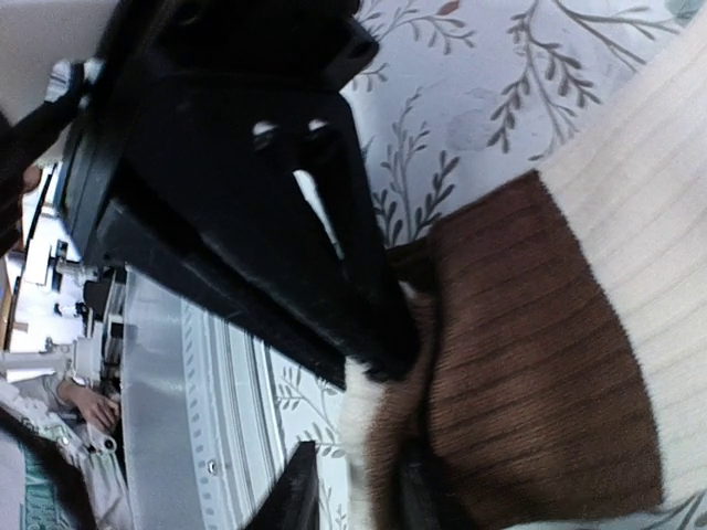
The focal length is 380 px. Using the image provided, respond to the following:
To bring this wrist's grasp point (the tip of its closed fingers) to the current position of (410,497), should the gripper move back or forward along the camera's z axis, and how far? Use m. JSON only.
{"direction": "back", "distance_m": 0.021}

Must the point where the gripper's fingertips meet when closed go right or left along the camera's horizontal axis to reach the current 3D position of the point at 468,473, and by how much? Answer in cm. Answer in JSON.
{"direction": "right", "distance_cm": 2.5}

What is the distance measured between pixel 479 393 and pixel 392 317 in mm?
28

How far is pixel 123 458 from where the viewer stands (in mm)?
657

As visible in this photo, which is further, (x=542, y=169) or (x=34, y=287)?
(x=34, y=287)

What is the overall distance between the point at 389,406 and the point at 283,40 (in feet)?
0.291

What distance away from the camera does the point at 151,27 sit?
0.170 ft

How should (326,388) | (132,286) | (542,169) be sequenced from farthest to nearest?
(132,286), (326,388), (542,169)

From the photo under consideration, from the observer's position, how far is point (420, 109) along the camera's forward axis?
12.6cm

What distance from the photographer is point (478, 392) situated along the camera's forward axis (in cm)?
7.8

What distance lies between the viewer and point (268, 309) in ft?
0.277

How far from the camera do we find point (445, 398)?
8.3 centimetres

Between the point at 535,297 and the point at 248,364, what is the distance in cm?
15.3

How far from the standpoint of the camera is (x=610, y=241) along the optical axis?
6.9cm

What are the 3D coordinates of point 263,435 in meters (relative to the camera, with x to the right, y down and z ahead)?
(-0.044, 0.084, 0.166)

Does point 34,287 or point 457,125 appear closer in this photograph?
point 457,125

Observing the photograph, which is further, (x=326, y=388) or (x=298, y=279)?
(x=326, y=388)

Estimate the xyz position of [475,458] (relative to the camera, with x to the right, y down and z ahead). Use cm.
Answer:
(2.7, 4.5, 7.5)

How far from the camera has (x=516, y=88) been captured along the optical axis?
0.097 m

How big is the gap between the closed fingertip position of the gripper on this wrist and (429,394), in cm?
2.7

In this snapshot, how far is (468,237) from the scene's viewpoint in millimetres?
90

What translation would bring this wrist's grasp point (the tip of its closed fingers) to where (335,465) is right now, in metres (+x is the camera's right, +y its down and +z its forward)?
(-0.009, 0.023, 0.032)

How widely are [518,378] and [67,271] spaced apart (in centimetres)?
350.6

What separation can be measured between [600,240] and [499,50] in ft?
0.235

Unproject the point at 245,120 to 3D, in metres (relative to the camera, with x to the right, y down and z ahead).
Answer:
(-0.020, -0.026, 0.064)

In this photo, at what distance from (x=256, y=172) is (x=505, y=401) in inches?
2.73

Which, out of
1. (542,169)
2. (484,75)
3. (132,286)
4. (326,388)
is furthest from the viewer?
(132,286)
